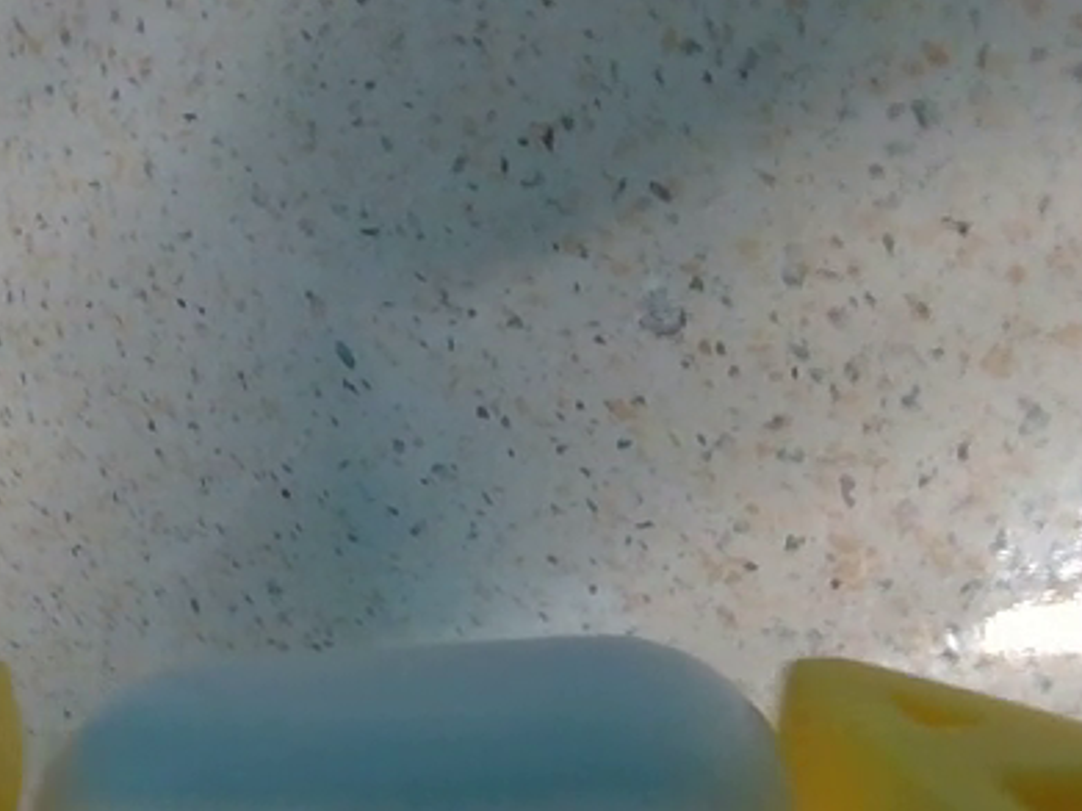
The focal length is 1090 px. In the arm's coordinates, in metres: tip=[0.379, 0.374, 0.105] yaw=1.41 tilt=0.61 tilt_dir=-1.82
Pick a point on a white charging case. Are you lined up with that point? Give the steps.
White charging case: pixel (552, 801)
Going straight down, the gripper lands at: (396, 715)
Offset right in the image ≈ 0.017 m
Offset up in the image ≈ 0.007 m (measured parallel to the ground, though from here the point appears below the landing spot)
Image right, in the arm's axes = (cos(yaw), sin(yaw)) = (cos(1.41), sin(1.41)) = (0.160, 0.987)
Image up, in the arm's axes = (-sin(yaw), cos(yaw)) = (-0.987, 0.160)
Move = offset right × image right + offset up × image up = 0.017 × (0.160, 0.987) + 0.007 × (-0.987, 0.160) = (-0.004, 0.018) m
Target = tip + move = (0.379, 0.374) + (-0.004, 0.018) = (0.375, 0.392) m
Length of the move = √((-0.004)² + 0.018²) = 0.018 m
Lined up (within 0.02 m)? 0.018 < 0.02, so yes
